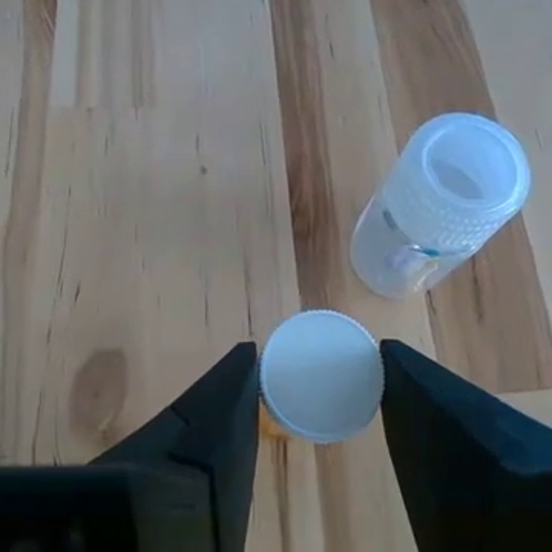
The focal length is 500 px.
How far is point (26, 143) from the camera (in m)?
0.18
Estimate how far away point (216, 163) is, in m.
0.18
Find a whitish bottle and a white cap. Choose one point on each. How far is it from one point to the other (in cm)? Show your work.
Whitish bottle: at (439, 206), depth ≈ 11.9 cm
White cap: at (319, 376), depth ≈ 10.0 cm
Gap in the image plane ≈ 4.8 cm
Depth gap = 11.9 - 10.0 = 1.9 cm
Straight-line distance = √(gap in the image plane² + depth gap²) = √(4.8² + 1.9²) = 5.2 cm
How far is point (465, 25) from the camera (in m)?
0.22
